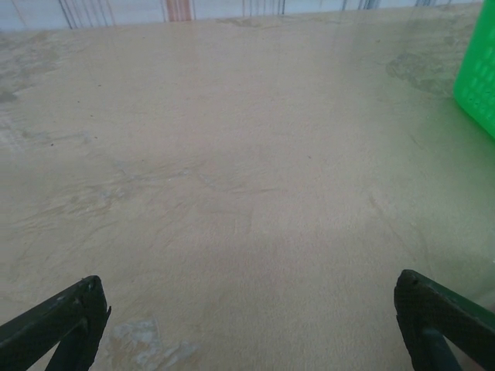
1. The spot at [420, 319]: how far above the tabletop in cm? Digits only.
7
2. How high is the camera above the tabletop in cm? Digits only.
16
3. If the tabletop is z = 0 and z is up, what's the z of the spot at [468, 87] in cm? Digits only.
2
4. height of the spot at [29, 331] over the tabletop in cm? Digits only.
9
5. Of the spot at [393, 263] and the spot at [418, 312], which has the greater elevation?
spot at [418, 312]
